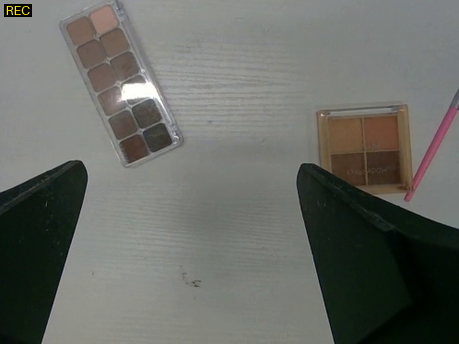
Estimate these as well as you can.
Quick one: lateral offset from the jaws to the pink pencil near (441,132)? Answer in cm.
right 18.8
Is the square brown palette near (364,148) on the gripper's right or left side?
right
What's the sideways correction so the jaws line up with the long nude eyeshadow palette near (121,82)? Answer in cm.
left 6.2
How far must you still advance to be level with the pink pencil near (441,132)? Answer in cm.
9.2
